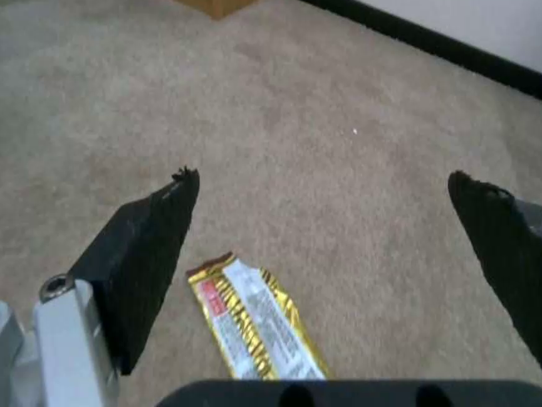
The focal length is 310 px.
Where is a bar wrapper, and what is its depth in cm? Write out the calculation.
Position in the image: (252, 318)
Endpoints: (217, 344), (295, 306)
Span in pixels = √((295 - 217)² + (344 - 306)²) = 87 px
Actual span ≈ 7.5 cm
Depth = focal length · actual span / span in pixels = 310 · 7.5 / 87 = 26.7 cm
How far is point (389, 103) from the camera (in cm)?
62.5
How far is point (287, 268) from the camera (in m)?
0.329
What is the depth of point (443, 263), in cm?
37.8
